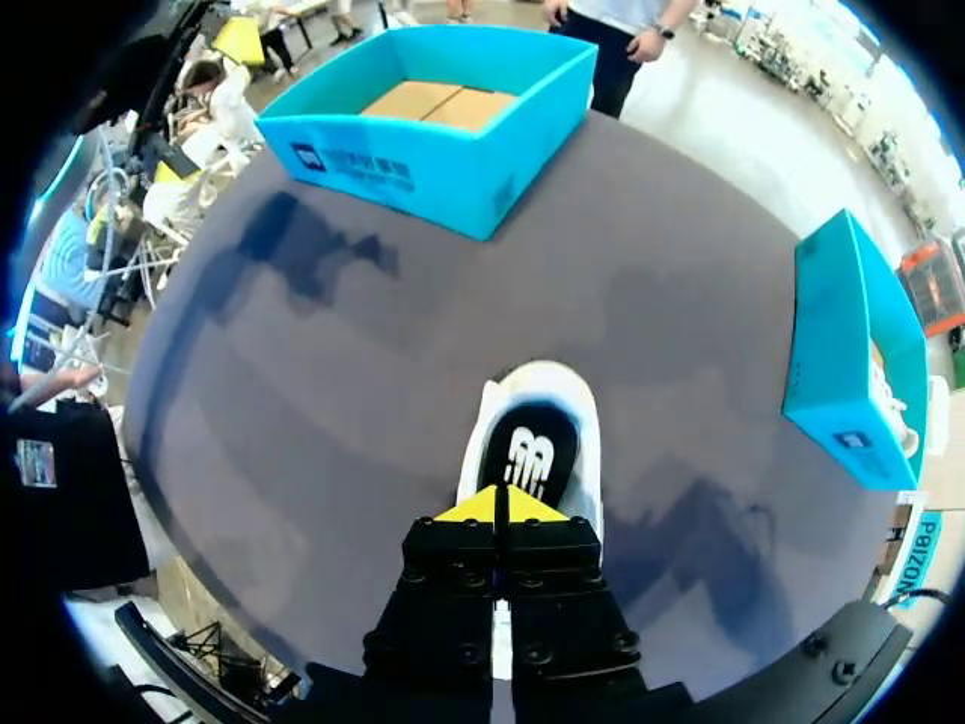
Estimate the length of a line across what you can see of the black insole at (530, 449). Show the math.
Real size ~ 5.7 cm
Edge pixels: (488, 439), (574, 461)
Apparent size = sqrt((574 - 488)**2 + (461 - 439)**2) = 89 px
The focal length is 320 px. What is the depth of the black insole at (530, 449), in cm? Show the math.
Distance = focal length * real size / apparent size = 320 * 5.7 / 89 = 20.5 cm
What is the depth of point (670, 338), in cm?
29.6
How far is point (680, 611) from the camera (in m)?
0.236
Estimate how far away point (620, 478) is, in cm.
27.0
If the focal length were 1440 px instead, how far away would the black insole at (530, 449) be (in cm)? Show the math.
Distance = focal length * real size / apparent size = 1440 * 5.7 / 89 = 92.2 cm
